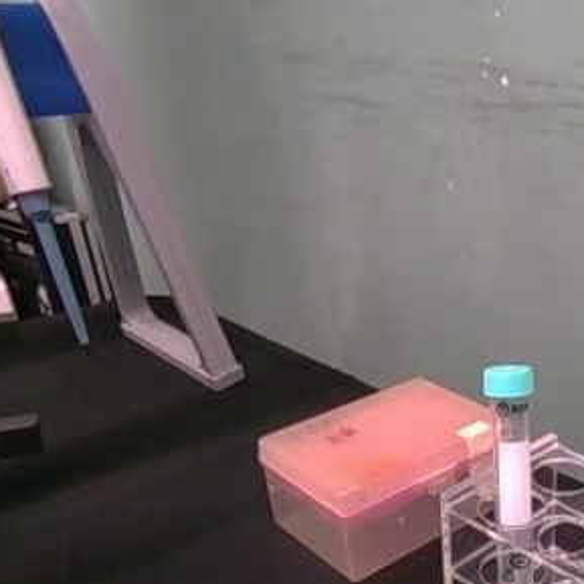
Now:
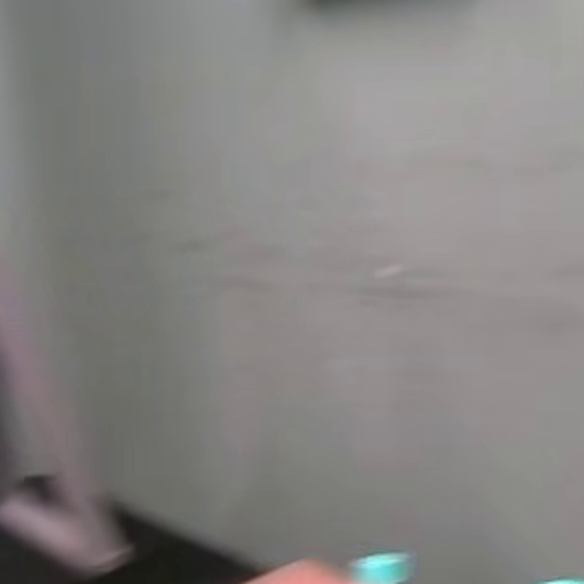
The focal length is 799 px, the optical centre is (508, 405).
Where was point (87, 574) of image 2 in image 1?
[206, 388]
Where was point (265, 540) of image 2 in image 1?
[377, 361]
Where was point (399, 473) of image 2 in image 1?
[510, 302]
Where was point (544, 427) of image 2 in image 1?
out of view
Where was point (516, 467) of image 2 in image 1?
out of view
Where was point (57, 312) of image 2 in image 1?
[166, 134]
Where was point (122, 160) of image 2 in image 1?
out of view
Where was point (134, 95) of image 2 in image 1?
out of view
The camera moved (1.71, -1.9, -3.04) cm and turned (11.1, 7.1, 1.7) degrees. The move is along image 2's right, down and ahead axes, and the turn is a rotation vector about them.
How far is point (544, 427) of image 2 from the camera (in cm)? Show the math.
Same point in image 1: out of view, so can't triangulate
Depth ≈ 77.6 cm
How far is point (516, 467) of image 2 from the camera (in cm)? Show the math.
Same point in image 1: out of view, so can't triangulate
Depth ≈ 80.8 cm
